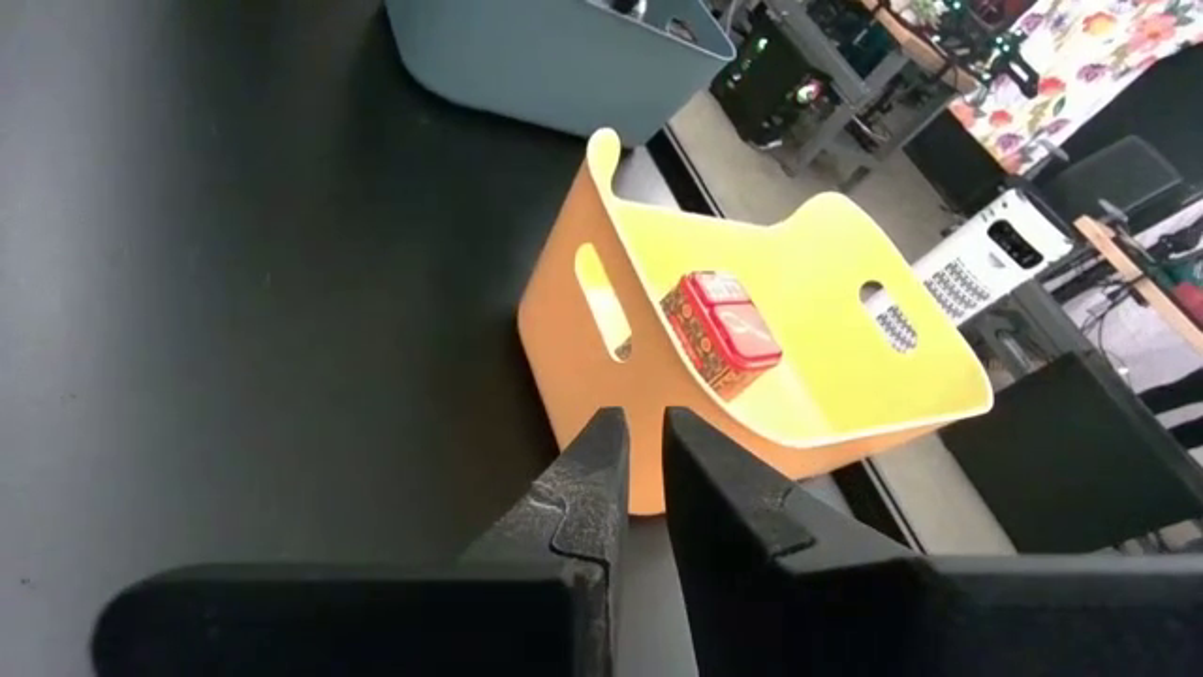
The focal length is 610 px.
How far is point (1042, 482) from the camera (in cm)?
206.8
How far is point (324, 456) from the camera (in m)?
0.26
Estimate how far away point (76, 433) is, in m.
0.21
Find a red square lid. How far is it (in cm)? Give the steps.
Location: (745, 337)
Opposite edges: (725, 305), (761, 367)
Span in the image = √((761 − 725)² + (367 − 305)²) = 72 px
Real span ≈ 3.9 cm
Distance = focal length × real span / span in the image = 610 × 3.9 / 72 = 33.0 cm
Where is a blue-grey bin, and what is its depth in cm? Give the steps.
Location: (570, 66)
Opposite edges: (410, 73), (717, 73)
Span in the image = 717 − 410 = 307 px
Real span ≈ 24.5 cm
Distance = focal length × real span / span in the image = 610 × 24.5 / 307 = 48.7 cm
